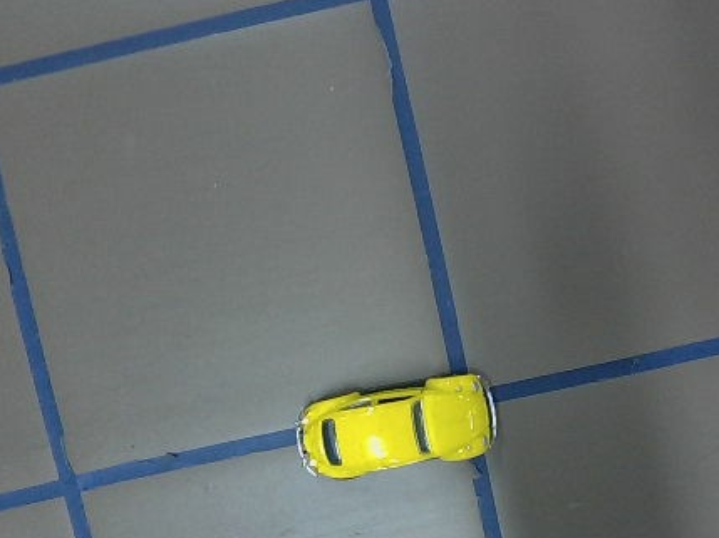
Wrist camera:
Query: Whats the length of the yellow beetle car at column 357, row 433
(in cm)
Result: 11.3 cm
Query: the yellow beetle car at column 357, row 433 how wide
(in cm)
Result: 4.1 cm
